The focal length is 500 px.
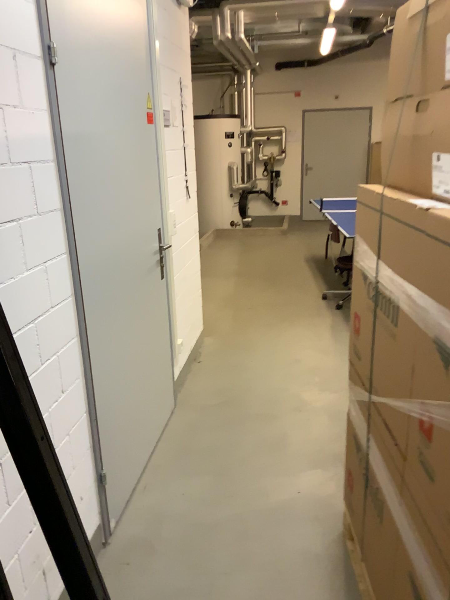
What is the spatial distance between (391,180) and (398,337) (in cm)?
44

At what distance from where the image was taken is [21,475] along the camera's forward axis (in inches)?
43.9

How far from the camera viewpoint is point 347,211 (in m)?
4.75

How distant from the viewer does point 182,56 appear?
112 inches

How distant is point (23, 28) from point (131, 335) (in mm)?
1236

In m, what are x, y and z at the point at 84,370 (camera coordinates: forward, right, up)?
(1.73, -0.49, -0.27)

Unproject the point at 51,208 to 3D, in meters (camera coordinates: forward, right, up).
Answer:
(1.52, -0.53, 0.26)

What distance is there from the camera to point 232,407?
9.68ft

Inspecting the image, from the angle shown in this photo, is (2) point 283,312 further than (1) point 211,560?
Yes

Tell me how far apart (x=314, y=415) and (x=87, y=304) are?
161 centimetres

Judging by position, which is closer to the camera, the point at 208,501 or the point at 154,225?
the point at 208,501

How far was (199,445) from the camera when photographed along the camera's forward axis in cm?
259

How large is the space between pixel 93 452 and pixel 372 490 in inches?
38.1

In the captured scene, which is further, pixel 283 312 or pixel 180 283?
pixel 283 312

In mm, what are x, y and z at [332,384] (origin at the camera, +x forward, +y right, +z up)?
(3168, 693, -580)

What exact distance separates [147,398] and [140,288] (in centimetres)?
55

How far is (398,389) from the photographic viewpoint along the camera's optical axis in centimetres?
128

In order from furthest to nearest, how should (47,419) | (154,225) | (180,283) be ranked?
(180,283) > (154,225) > (47,419)

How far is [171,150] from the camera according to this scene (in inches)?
108

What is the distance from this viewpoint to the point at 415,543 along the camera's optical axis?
1181 mm

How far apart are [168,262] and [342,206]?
102 inches

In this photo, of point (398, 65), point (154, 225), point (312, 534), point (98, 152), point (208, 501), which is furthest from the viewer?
point (154, 225)

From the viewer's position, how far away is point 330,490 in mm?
2227
